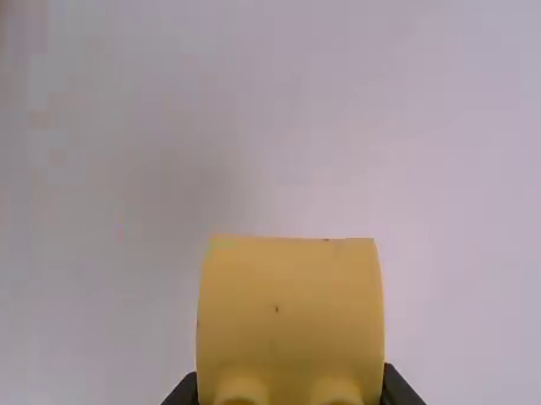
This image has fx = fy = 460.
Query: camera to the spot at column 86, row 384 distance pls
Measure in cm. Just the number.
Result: 17.9
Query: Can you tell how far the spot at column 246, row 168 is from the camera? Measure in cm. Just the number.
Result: 17.6
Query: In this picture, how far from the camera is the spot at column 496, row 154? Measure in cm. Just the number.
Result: 19.3
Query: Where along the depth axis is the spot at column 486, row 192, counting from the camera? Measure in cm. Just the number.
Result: 19.5
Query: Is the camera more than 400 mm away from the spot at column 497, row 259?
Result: no
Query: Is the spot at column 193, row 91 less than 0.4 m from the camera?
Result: yes
